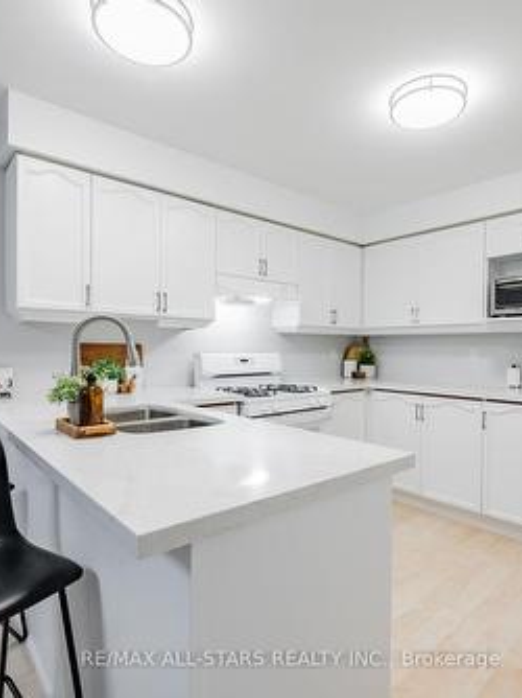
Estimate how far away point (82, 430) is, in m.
1.376
